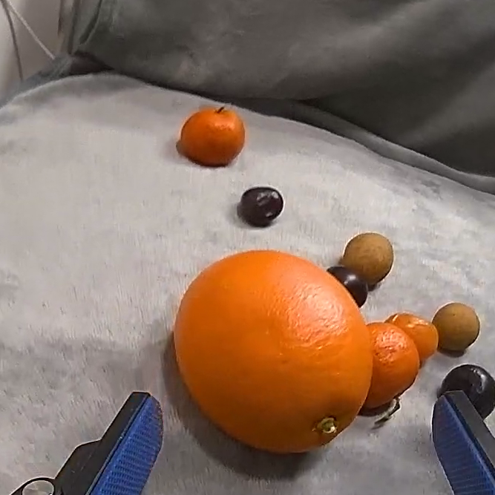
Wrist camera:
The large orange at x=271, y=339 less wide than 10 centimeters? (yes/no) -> yes
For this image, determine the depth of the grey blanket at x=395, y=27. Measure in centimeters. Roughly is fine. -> 30 centimeters
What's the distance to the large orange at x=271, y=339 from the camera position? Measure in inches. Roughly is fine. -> 5 inches
